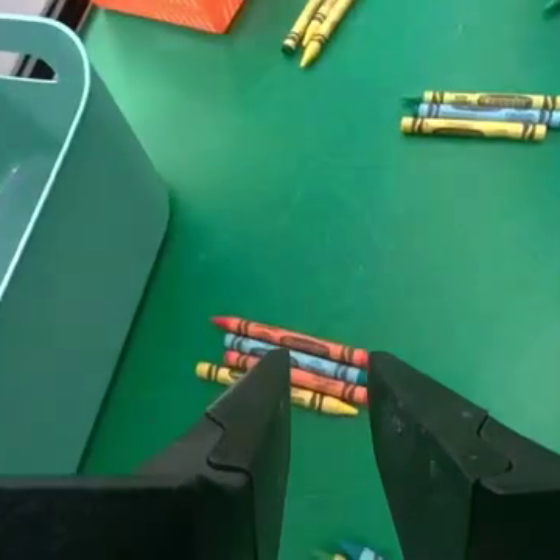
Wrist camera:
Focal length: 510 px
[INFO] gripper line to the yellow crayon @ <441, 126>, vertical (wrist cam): 0.04 m up.
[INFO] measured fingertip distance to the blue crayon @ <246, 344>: 0.18 m.
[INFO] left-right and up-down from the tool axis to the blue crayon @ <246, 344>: 0.03 m left / 0.07 m down.
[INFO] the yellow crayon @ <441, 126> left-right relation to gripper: Right.
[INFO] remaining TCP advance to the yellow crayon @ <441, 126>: 0.21 m.
